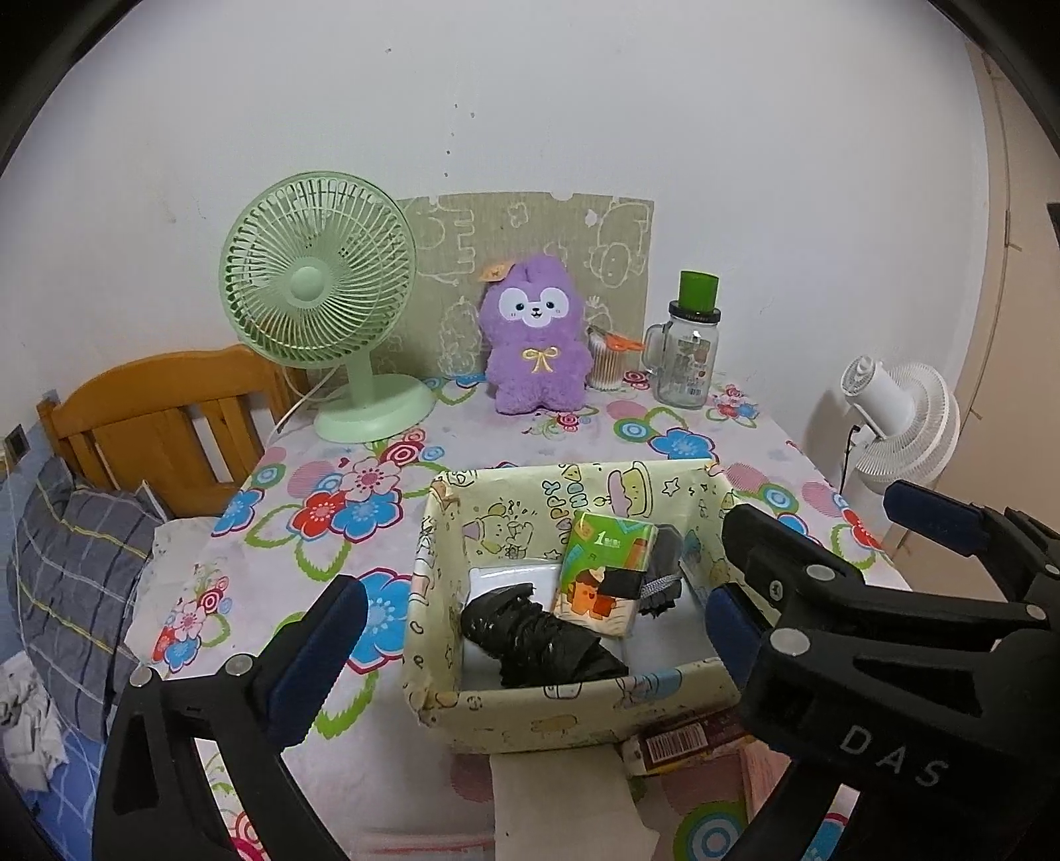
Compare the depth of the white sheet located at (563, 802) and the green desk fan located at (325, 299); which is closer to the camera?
The white sheet is the nearer one.

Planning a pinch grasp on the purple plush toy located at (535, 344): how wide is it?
It measures about 13.5 cm.

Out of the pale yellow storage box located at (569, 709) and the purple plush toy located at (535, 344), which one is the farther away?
The purple plush toy is more distant.

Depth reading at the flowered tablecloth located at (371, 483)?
40.8 cm.

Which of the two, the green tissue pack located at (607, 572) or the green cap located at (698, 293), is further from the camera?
The green cap lies farther out.

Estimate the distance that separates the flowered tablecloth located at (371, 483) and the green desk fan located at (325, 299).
Somewhere around 19.6 cm.

